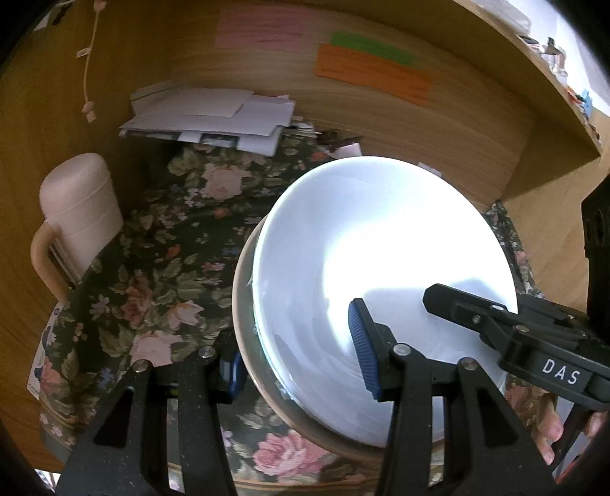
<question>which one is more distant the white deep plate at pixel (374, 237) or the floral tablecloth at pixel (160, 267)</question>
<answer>the floral tablecloth</answer>
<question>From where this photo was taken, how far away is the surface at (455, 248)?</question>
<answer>13.5 centimetres or so.</answer>
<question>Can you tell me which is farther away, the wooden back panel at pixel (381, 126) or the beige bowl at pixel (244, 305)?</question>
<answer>The wooden back panel is further.</answer>
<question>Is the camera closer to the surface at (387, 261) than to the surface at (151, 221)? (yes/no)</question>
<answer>yes</answer>
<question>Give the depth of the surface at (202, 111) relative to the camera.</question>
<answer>Estimated at 23.5 centimetres.</answer>
